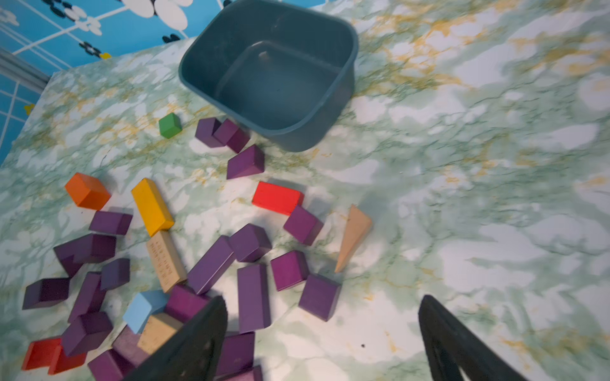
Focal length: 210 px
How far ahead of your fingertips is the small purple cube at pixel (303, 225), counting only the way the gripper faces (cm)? 12.2
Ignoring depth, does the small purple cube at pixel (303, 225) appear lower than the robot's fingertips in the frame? no
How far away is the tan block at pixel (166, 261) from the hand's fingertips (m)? 0.259
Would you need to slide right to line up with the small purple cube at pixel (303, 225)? no
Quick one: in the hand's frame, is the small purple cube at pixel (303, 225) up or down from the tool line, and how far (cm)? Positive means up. -4.8
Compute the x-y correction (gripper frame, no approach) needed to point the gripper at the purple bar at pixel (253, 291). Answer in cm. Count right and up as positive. [-7.1, -11.0]
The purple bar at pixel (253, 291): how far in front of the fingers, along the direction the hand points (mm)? 96
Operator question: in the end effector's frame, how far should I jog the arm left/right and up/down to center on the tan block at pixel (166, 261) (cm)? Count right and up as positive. [-19.2, -11.0]
